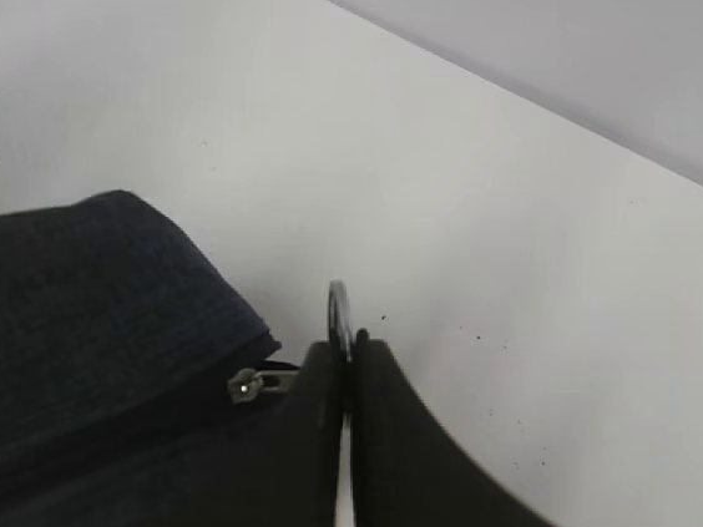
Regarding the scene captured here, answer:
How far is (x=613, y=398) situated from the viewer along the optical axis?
0.313 meters

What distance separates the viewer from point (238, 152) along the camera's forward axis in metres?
0.377

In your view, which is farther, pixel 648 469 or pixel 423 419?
pixel 648 469

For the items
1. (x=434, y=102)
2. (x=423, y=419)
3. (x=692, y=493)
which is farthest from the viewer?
(x=434, y=102)

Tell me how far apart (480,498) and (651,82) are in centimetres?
38.3

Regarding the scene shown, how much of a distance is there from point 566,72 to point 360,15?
6.36 inches

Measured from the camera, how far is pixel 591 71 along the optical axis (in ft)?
1.310

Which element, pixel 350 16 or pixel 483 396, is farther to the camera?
pixel 350 16

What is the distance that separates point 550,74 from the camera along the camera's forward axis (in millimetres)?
417

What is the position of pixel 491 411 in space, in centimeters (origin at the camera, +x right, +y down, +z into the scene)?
(7.0, 7.4, 30.5)

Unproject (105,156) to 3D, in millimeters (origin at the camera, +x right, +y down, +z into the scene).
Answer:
(-147, -64, 368)

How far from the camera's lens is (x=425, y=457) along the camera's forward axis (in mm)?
79

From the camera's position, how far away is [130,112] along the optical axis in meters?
0.383

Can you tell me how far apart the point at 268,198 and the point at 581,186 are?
19.4 centimetres

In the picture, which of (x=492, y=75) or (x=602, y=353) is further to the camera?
(x=492, y=75)

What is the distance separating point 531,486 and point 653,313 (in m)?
0.125

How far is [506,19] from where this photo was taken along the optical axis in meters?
0.404

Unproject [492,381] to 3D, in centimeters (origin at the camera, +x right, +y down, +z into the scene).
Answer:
(7.2, 6.0, 31.4)

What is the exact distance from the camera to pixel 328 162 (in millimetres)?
378

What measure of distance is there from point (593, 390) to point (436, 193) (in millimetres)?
142

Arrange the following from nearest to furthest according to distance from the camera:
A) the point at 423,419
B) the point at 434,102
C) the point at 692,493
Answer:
1. the point at 423,419
2. the point at 692,493
3. the point at 434,102

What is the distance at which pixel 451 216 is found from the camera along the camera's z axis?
1.200 feet

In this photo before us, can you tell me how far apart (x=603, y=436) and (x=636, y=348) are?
0.182 ft
